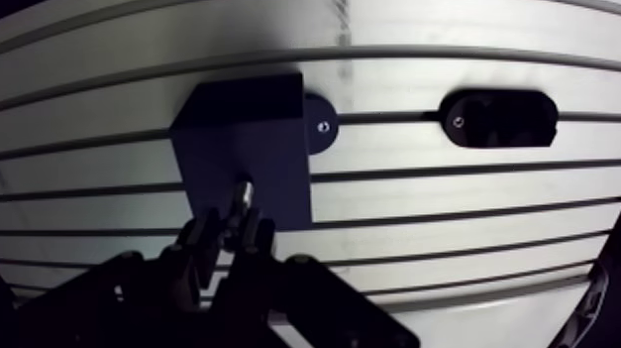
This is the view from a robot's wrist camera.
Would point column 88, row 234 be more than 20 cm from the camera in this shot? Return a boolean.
True
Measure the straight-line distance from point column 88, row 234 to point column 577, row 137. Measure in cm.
~48.0 cm
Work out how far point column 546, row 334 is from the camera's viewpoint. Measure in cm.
~44.0 cm
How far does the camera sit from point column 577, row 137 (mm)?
~278 mm
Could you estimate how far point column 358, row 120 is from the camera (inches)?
~10.9 in
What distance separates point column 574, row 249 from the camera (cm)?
~36.1 cm
